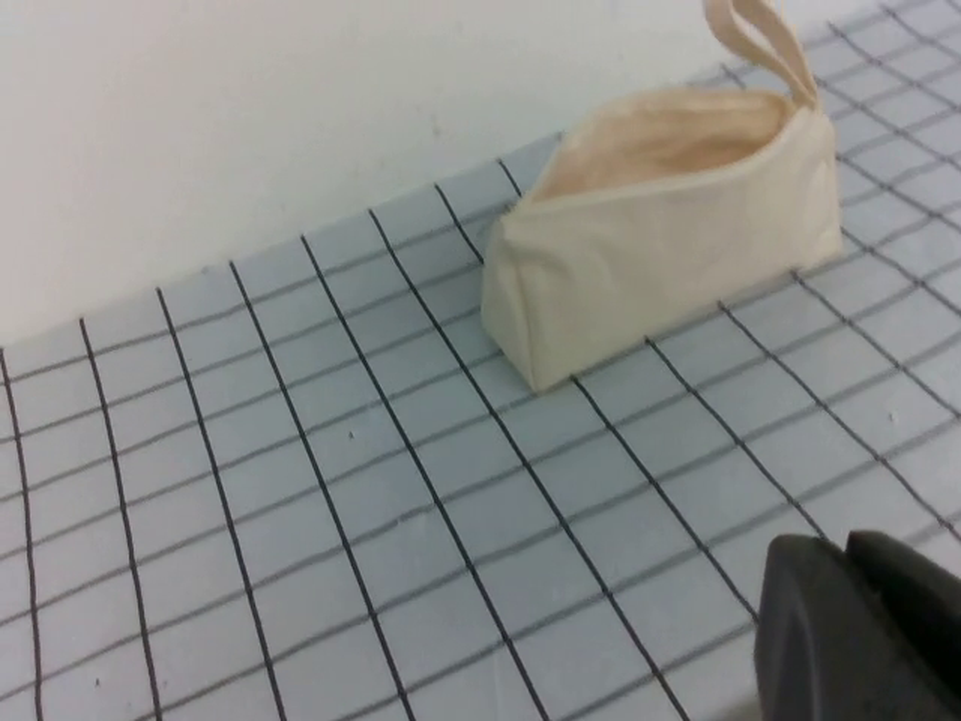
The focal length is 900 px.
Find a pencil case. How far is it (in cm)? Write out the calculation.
Location: (662, 239)
Opposite edges: (485, 258), (820, 106)
Apparent size = √((820 − 485)² + (258 − 106)²) = 368 px
Real size ≈ 18.6 cm
Distance from the camera = focal length × real size / apparent size = 900 × 18.6 / 368 = 45.5 cm
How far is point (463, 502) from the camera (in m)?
0.448
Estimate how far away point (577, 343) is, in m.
0.471
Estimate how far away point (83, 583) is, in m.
0.445
